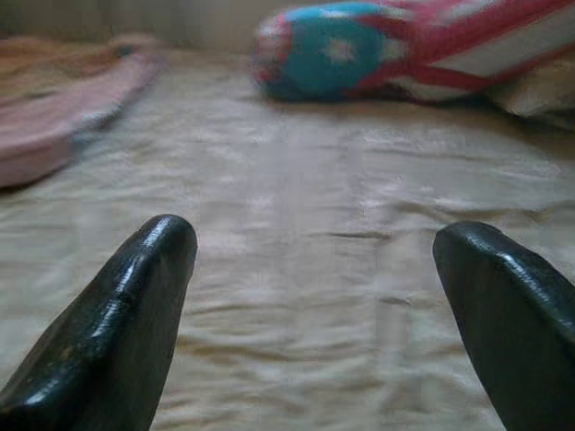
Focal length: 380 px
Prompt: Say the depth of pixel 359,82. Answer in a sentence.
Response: The camera is 91.4 cm from pixel 359,82.

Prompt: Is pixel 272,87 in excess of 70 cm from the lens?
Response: Yes

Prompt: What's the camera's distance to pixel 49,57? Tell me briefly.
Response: Roughly 97.5 cm.

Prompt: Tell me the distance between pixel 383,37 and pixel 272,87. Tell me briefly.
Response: Roughly 29.3 cm in a straight line.

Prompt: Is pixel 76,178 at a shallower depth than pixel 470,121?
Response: Yes

